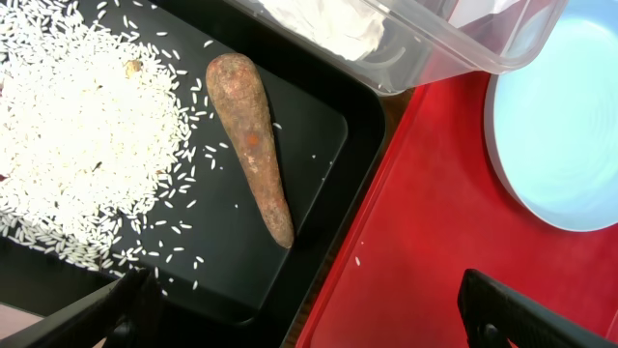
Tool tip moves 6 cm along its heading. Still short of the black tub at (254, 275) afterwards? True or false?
true
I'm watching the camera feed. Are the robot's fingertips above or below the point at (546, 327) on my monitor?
above
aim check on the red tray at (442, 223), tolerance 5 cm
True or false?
false
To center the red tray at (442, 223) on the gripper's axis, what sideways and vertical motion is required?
10.5 cm to the right, 7.0 cm down
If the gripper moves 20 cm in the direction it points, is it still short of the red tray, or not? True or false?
false
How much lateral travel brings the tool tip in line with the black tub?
3.7 cm to the left
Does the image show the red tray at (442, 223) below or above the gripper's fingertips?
above
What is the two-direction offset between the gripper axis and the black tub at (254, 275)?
3.7 cm to the left, 8.4 cm down
